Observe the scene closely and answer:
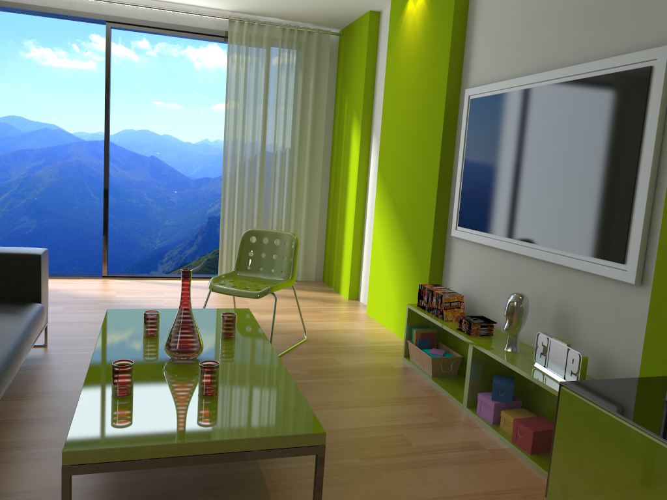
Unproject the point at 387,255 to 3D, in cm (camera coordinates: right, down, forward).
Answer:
(43, 4, 461)

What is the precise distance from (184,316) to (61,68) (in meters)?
9.96

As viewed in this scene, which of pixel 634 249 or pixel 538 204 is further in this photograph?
pixel 538 204

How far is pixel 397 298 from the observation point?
4403 mm

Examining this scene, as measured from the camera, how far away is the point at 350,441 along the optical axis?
262 centimetres

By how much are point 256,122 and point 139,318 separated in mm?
3107

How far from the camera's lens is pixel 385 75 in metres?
4.73

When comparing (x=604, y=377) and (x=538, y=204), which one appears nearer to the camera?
(x=604, y=377)

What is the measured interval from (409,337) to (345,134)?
258cm

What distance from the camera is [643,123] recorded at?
7.58 feet

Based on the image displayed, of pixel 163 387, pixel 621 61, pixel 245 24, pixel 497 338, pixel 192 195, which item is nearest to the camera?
pixel 163 387

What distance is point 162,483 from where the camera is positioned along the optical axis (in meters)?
2.18

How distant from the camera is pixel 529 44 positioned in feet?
10.1

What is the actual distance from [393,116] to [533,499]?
10.1 feet

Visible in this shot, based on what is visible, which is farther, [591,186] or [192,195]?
[192,195]

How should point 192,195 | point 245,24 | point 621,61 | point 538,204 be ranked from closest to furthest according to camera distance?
1. point 621,61
2. point 538,204
3. point 245,24
4. point 192,195

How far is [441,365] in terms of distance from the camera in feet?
11.4

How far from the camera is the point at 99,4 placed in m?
5.29

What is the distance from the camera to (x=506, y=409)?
2.88 meters

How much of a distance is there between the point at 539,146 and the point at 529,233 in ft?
1.46

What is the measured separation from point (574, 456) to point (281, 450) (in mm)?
929

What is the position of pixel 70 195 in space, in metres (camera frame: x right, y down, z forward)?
(-5.04, -1.04, 11.05)

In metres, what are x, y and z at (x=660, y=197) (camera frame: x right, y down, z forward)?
(1.28, -0.21, 2.26)
